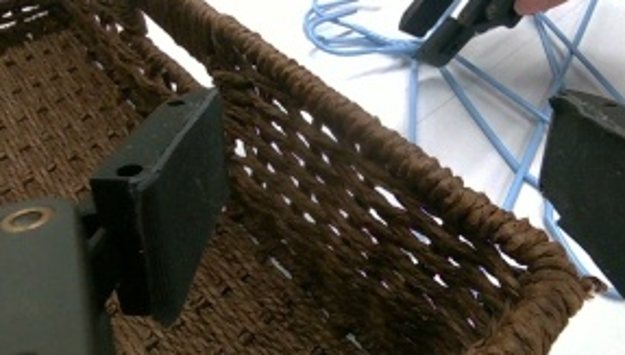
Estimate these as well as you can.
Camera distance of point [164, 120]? 0.095m
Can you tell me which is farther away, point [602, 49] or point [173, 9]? point [602, 49]
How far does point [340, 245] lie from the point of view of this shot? 0.174m
